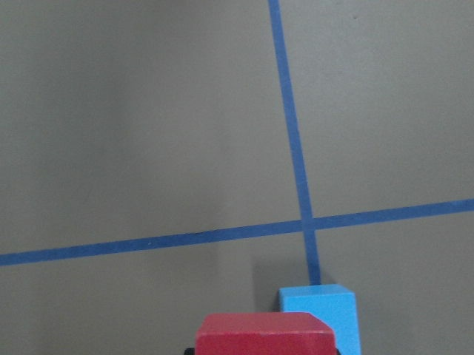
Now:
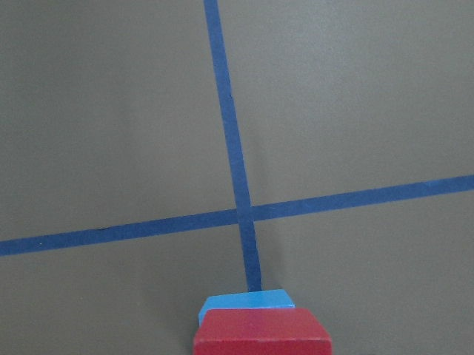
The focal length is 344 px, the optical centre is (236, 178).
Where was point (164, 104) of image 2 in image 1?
[243, 137]
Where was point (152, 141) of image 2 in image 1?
[234, 166]
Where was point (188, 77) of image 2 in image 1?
[262, 115]
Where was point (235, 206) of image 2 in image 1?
[300, 218]
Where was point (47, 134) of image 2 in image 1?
[153, 159]
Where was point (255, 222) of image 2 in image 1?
[316, 230]
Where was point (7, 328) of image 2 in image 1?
[124, 307]
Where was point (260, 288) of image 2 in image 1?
[319, 283]
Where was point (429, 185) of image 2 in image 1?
[455, 204]
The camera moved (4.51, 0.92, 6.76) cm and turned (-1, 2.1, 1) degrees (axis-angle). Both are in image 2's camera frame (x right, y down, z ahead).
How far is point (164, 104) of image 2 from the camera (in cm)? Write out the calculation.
Same point in image 1: (243, 137)
Lens distortion: small
Without the rotation = (243, 137) rotated by (1, -2.1, -1) degrees = (230, 131)
Shift in x = 230 - 164 = 66 px
Pixels from centre = 230 - 236 = -6 px
Depth = (focal length * move right - pixels from centre * move ahead) / shift = (344 * 4.51 - (-6) * 6.76) / 66 = (1551.44 - (-40.56)) / 66 = 1592 / 66 = 24.1 cm
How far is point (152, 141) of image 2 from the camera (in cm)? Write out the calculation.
Same point in image 1: (234, 166)
Lens distortion: small
Without the rotation = (234, 166) rotated by (1, -2.1, -1) degrees = (221, 160)
Shift in x = 221 - 152 = 69 px
Pixels from centre = 221 - 236 = -15 px
Depth = (focal length * move right - pixels from centre * move ahead) / shift = (344 * 4.51 - (-15) * 6.76) / 69 = (1551.44 - (-101.4)) / 69 = 1652.84 / 69 = 24.0 cm
